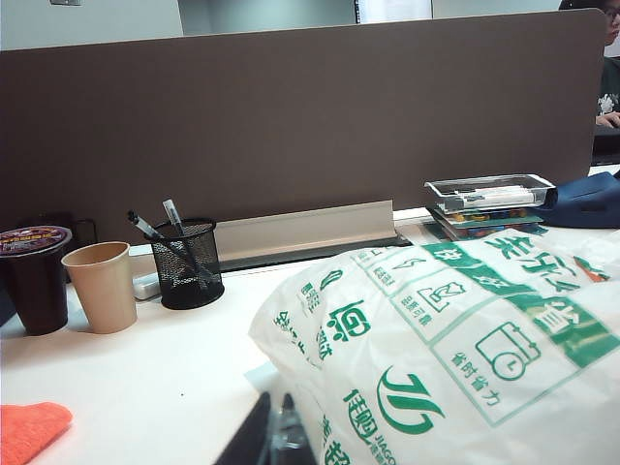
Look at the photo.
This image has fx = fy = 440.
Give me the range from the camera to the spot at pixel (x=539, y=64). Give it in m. The spot at pixel (x=539, y=64) sits about 0.778 m away.
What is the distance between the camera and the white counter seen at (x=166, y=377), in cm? Somewhere near 43.6 cm.
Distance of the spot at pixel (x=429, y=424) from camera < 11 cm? No.
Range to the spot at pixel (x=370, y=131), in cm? Roughly 76.4 cm from the viewpoint.
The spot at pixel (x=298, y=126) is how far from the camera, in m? Roughly 0.739 m from the viewpoint.
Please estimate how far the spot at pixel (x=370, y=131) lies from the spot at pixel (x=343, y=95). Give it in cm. That's roughly 7.8 cm.
